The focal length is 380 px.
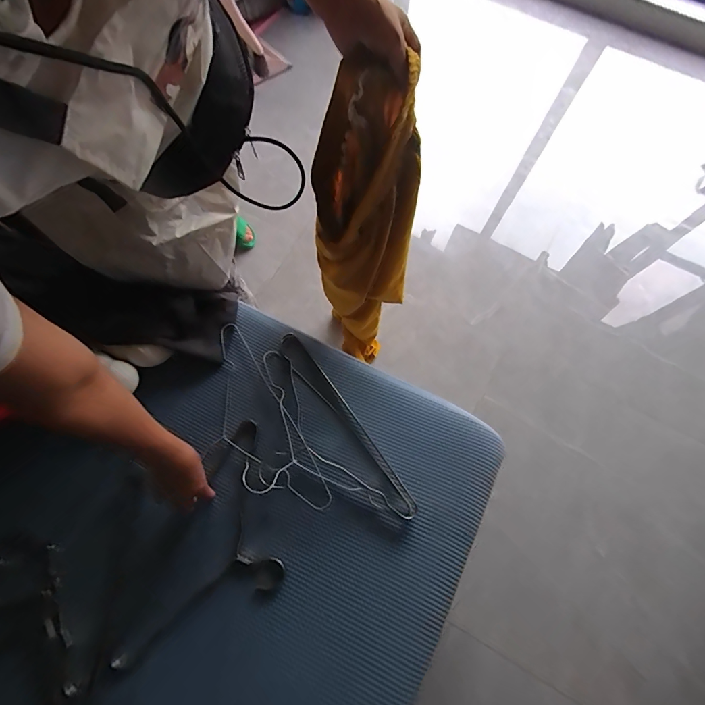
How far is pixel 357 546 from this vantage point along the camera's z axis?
0.65 meters

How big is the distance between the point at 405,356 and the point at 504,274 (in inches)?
20.05

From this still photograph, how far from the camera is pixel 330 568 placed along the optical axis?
637 millimetres

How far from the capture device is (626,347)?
1.26 meters

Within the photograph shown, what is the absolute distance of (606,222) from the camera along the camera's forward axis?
2.29m

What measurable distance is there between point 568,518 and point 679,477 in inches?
14.18

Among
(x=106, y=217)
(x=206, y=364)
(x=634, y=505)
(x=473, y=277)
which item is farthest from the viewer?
(x=473, y=277)

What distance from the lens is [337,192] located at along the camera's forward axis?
2.166 ft

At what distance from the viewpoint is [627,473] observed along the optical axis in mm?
1101

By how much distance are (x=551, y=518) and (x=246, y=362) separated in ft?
3.16

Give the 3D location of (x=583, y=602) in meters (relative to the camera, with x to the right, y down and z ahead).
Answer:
(0.616, 0.668, 1.006)

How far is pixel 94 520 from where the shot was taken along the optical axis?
0.67m

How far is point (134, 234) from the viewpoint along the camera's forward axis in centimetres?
56.0

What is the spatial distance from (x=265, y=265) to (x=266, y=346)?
64.2 cm

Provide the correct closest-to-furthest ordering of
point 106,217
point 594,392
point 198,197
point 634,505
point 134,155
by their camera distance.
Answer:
point 134,155
point 106,217
point 198,197
point 634,505
point 594,392

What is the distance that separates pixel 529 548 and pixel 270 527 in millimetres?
806

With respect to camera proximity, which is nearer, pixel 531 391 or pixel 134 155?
pixel 134 155

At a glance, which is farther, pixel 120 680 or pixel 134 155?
pixel 120 680

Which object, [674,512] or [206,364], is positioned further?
[674,512]

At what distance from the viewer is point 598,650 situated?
966 millimetres

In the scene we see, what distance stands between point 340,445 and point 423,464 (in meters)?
0.16

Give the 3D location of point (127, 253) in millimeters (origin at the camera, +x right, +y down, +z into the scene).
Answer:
(-348, -154, 584)

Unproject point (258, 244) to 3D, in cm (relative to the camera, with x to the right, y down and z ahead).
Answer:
(-32.9, -37.9, 131.7)
